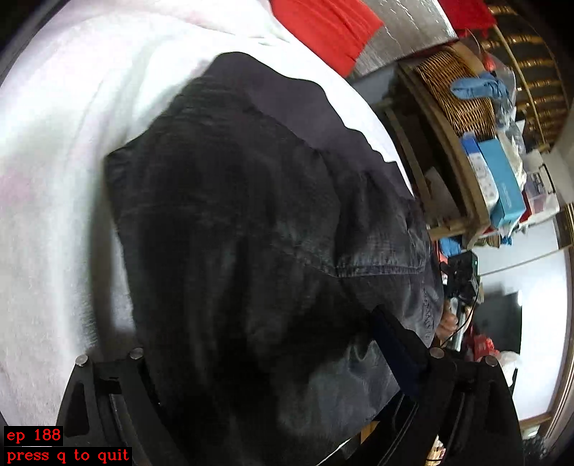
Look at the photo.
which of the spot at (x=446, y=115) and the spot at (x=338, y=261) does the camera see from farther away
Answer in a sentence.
It would be the spot at (x=446, y=115).
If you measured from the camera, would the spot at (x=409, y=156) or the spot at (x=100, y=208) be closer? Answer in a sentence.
The nearer one is the spot at (x=100, y=208).
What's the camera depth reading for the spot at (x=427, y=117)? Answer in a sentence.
That's 61.6 cm.
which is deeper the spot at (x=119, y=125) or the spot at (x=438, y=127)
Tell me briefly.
Looks like the spot at (x=438, y=127).
